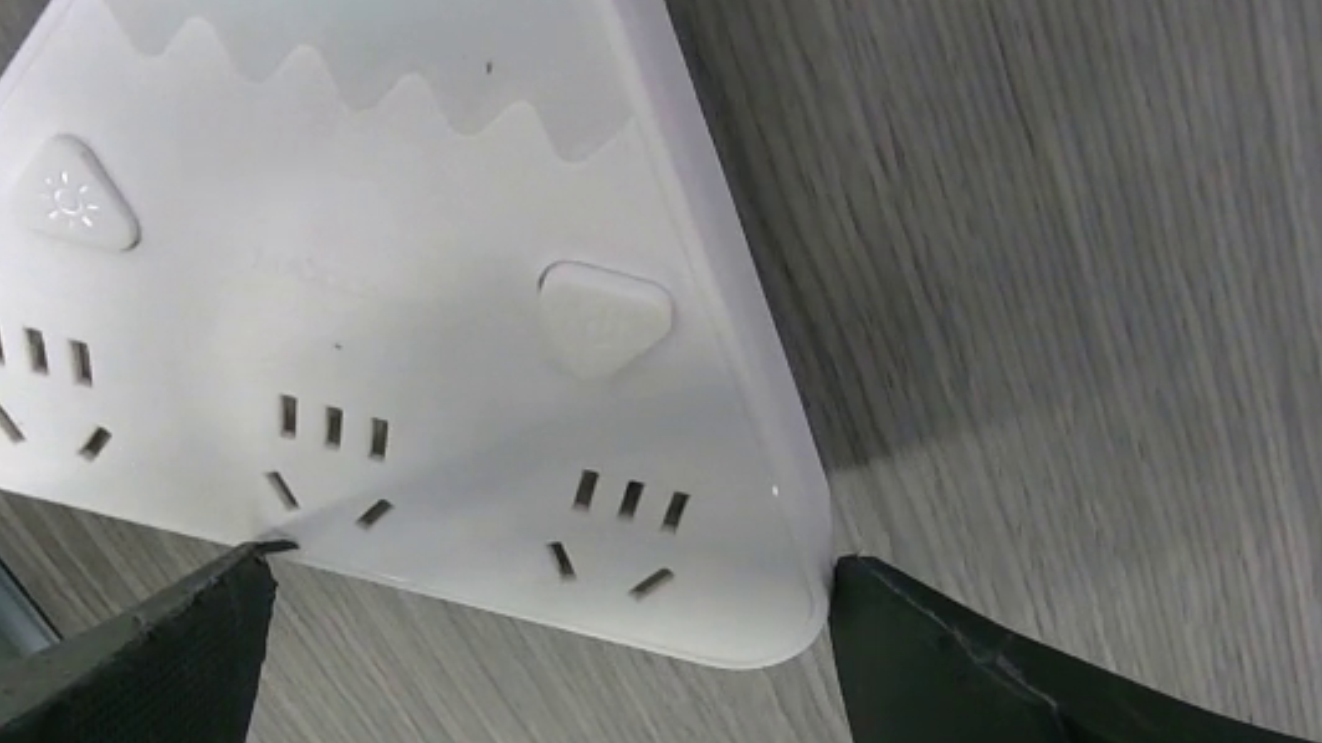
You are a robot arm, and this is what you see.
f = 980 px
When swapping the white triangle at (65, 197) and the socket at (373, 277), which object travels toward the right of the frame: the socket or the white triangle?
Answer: the white triangle
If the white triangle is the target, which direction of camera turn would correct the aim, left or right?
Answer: left
